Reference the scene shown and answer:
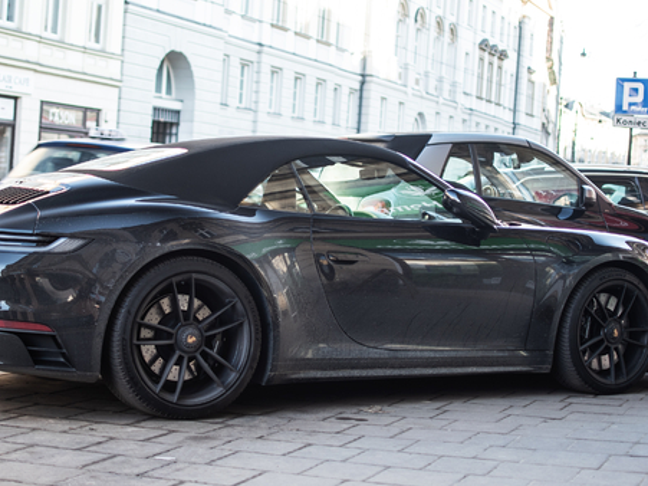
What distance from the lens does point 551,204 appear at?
8820 mm

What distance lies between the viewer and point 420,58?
56.1m

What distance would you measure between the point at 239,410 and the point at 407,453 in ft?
3.60

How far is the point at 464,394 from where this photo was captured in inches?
234

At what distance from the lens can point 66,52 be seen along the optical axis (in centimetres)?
2921

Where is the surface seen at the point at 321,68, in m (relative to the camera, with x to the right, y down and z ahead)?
(-0.12, -7.15, 43.59)

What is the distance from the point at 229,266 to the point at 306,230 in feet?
1.43

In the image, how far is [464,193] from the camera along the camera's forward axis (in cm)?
568

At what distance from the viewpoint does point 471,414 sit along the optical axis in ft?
17.5

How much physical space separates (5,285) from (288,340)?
4.34ft

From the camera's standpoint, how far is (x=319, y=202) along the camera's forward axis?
17.2ft

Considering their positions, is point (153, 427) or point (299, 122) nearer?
point (153, 427)

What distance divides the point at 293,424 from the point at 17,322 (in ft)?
4.42

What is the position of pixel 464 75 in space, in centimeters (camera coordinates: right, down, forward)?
(853, -1015, 6483)

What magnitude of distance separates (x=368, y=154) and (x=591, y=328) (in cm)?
169

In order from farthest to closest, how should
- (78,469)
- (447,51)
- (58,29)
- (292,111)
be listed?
1. (447,51)
2. (292,111)
3. (58,29)
4. (78,469)

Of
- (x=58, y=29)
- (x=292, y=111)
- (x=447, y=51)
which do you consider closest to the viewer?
(x=58, y=29)

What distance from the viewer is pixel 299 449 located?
14.6 ft

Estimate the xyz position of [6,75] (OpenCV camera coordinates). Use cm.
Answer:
(-817, -431, 2710)

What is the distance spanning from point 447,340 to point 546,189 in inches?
146

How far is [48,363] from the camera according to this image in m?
4.54

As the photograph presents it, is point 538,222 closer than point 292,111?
Yes
